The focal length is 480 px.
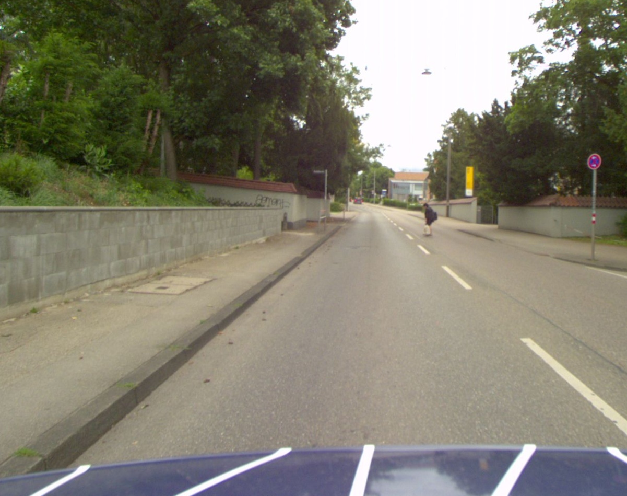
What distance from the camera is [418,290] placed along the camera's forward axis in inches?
345

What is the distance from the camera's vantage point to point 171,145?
747 inches

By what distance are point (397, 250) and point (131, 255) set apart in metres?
9.90

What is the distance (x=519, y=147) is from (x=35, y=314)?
871 inches

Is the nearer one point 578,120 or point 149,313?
point 149,313

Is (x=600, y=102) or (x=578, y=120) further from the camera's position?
(x=578, y=120)

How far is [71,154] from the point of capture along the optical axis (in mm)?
10842

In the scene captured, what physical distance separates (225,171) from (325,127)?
5.88 metres

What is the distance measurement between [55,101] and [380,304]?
7.92 metres

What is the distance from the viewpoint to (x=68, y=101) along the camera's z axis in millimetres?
10567

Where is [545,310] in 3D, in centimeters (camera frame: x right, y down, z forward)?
(351, 93, 684)

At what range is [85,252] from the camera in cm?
696

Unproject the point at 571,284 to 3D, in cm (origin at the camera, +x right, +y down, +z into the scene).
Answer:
(537, 76, 928)

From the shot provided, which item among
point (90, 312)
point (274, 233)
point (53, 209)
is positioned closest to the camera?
point (90, 312)

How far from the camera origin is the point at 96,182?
12.0m

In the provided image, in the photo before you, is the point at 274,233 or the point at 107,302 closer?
the point at 107,302

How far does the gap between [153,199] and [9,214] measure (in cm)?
660

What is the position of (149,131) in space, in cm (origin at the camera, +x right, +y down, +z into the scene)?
(-464, -342, 1430)

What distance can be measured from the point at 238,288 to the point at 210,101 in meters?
10.8

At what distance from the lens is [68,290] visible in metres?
6.68

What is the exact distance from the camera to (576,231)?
819 inches

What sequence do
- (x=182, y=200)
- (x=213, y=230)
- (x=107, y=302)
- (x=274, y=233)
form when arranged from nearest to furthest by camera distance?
(x=107, y=302), (x=213, y=230), (x=182, y=200), (x=274, y=233)

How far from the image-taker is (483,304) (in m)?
7.35
